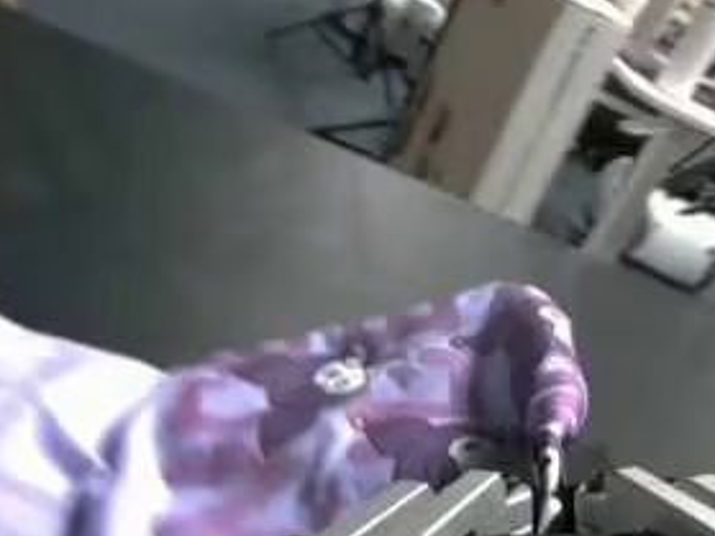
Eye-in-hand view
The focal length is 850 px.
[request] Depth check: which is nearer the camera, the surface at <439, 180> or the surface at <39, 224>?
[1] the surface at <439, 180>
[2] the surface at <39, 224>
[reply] 2
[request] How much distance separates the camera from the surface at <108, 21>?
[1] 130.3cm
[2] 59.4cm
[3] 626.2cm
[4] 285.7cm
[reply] 4
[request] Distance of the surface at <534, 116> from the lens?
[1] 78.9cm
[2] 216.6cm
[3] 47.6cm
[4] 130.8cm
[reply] 4
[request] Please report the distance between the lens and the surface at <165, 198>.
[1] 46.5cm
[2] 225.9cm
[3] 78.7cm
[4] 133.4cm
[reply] 1
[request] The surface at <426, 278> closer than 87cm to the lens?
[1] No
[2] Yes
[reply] 2
